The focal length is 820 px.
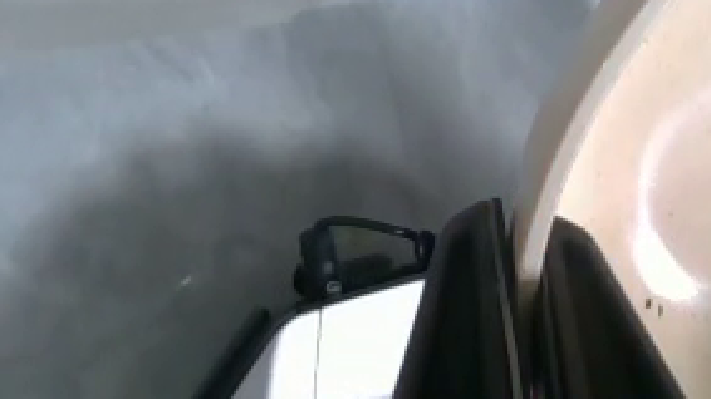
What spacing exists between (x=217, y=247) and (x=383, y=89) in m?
0.211

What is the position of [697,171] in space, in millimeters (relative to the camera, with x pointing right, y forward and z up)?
(67, 154, 6)

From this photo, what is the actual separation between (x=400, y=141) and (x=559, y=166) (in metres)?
0.692

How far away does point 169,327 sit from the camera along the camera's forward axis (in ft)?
2.379

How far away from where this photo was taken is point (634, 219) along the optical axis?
15.5cm

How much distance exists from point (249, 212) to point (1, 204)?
0.641 feet

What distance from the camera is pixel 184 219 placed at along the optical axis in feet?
2.386

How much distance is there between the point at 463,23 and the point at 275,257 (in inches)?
11.36

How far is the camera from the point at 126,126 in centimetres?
71.1

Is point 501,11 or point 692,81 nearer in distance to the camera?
point 692,81

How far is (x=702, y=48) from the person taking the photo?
0.141 m

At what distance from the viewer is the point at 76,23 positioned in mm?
517

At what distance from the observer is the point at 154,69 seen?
716mm

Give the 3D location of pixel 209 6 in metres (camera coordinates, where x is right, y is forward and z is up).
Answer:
(-0.090, 0.549, 0.122)

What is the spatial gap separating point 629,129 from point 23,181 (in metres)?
0.622

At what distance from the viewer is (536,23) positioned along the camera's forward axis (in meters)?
0.829

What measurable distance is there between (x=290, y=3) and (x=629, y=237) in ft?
1.538

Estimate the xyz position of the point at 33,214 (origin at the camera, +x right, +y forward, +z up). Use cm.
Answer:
(-25.3, 68.8, -1.4)

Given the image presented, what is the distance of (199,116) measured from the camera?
72.9cm

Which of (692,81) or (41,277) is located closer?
(692,81)
